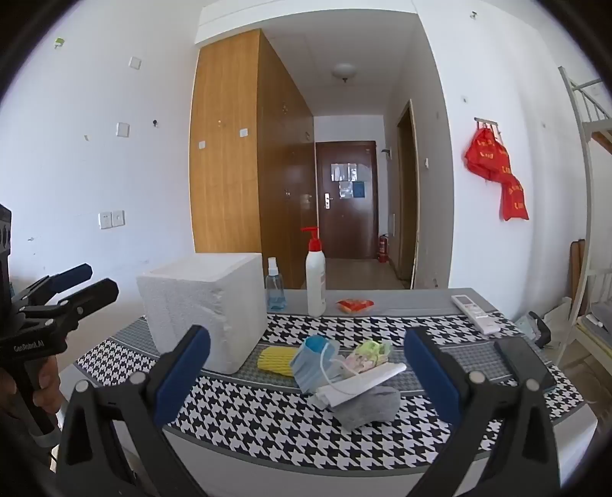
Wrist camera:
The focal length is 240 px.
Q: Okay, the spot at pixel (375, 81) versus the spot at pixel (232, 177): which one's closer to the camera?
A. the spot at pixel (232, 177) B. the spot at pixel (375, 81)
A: A. the spot at pixel (232, 177)
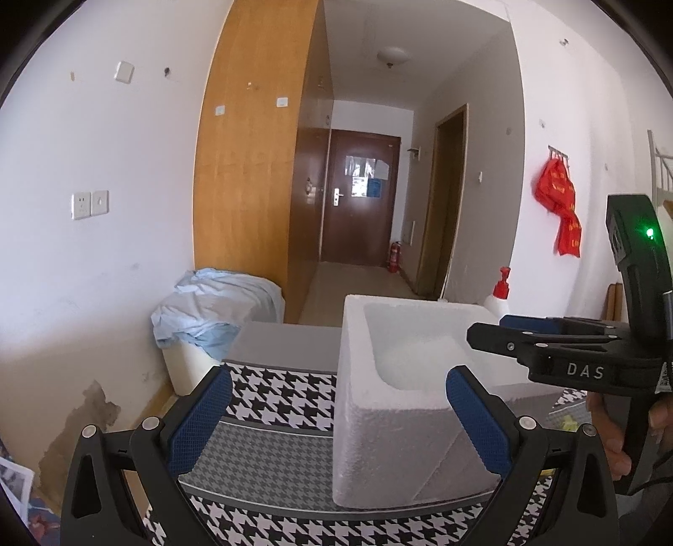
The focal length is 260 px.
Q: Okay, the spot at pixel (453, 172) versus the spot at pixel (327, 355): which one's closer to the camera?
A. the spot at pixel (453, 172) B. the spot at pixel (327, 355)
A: B. the spot at pixel (327, 355)
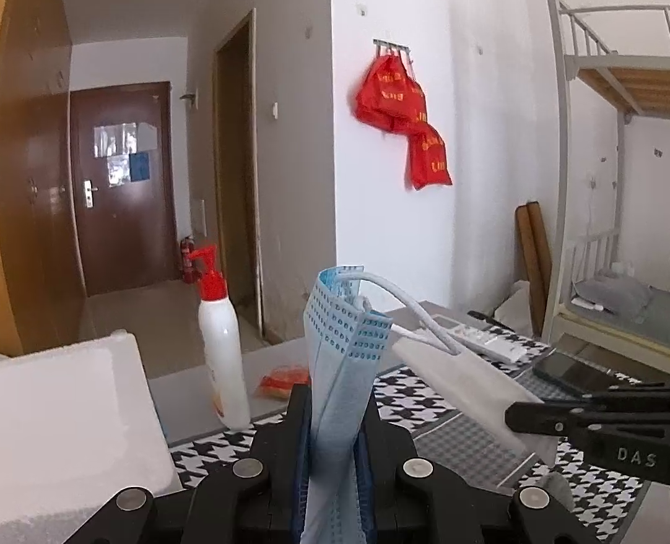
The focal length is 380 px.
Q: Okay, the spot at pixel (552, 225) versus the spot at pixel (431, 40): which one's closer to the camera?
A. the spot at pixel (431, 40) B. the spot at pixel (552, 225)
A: A. the spot at pixel (431, 40)
